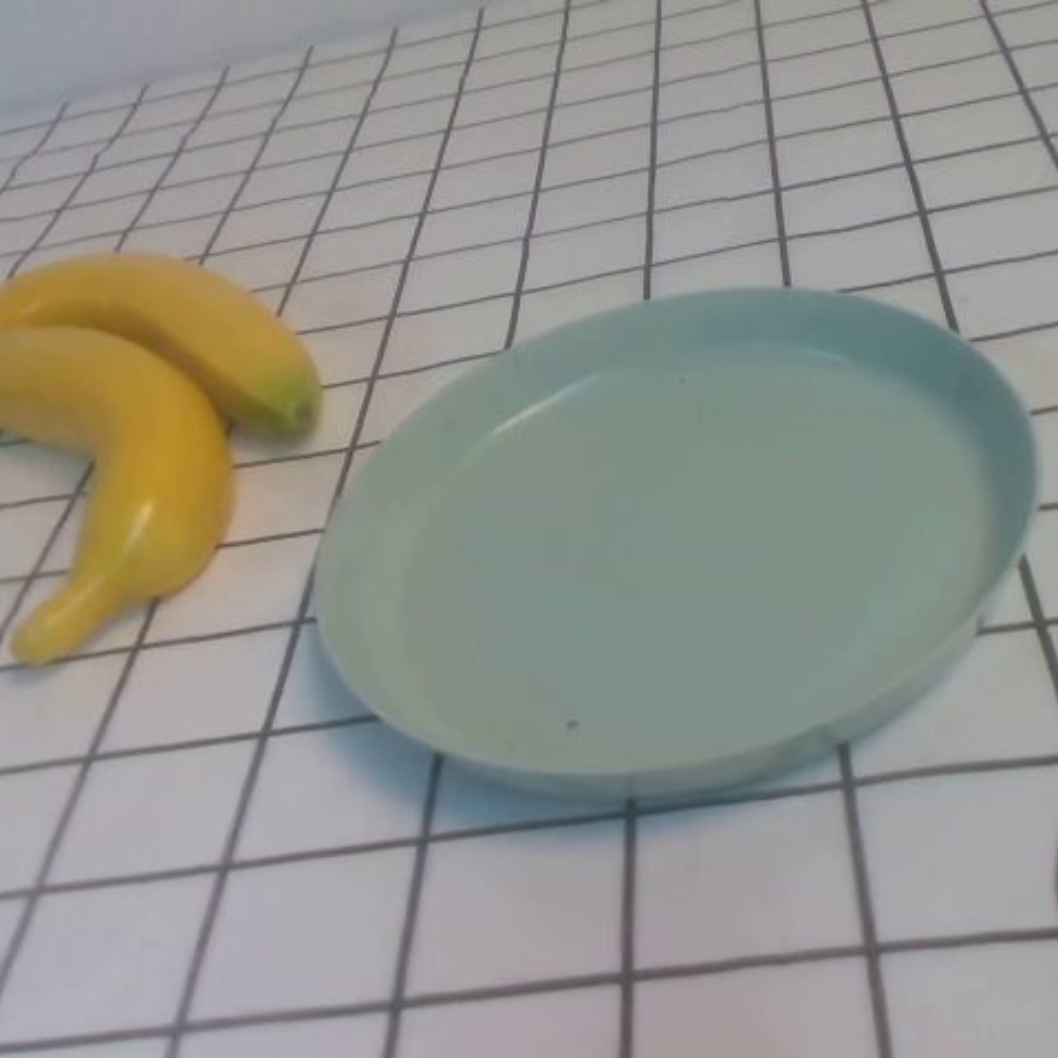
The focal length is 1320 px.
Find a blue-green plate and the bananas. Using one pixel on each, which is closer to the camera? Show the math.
Blue-green plate: pixel (671, 532), depth: about 34.6 cm
Bananas: pixel (131, 419), depth: about 38.9 cm
Compare the depths: 34.6 < 38.9
Closer: blue-green plate
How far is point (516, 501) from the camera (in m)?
0.37
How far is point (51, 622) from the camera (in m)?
0.35
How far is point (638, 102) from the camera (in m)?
0.57
